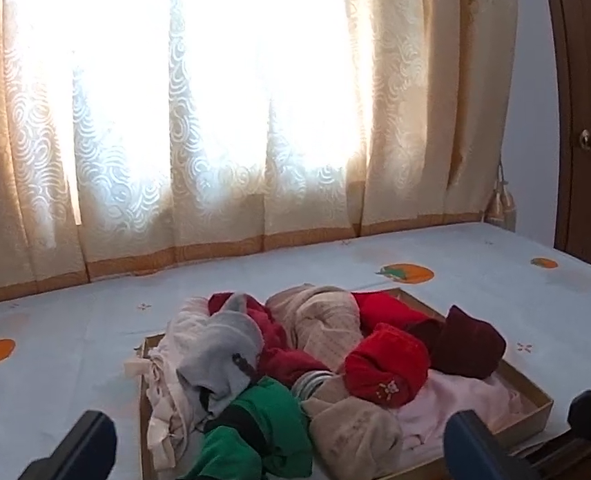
Am I right that the white persimmon-print tablecloth at (49, 378) is closer to the camera than the shallow tan tray-like drawer at (539, 418), or not? (yes/no)

No.

Am I right that the point at (541, 50) is closer to the camera than the point at (40, 215), or not? (yes/no)

No.

Am I right that the point at (207, 474) is closer to the camera than the point at (128, 70), or not? (yes/no)

Yes.

Am I right that the point at (514, 123) is closer to the camera than the point at (389, 270), or not? (yes/no)

No.

How far off is the point at (211, 57) from whoever took this picture?

60.9 cm.

Not the pixel distance, the real one: how far is the shallow tan tray-like drawer at (539, 418) from the white persimmon-print tablecloth at (49, 378)?

45.4 cm.

